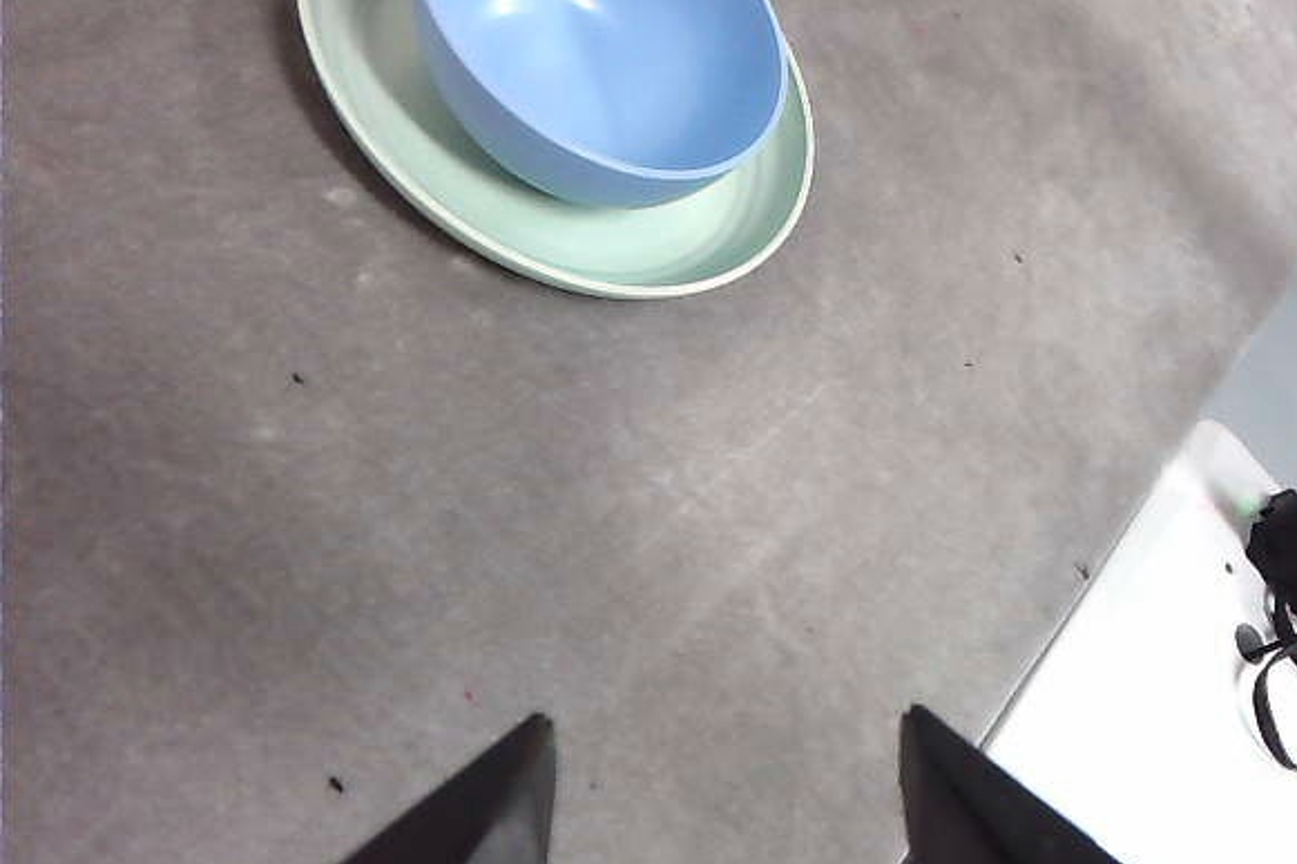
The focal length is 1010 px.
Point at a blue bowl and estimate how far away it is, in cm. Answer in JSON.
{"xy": [617, 81], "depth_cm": 41.0}
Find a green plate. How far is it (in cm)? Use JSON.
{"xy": [693, 244], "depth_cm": 40.3}
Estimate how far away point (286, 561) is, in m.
0.29
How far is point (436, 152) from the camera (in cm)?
35.8
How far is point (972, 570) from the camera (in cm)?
42.4
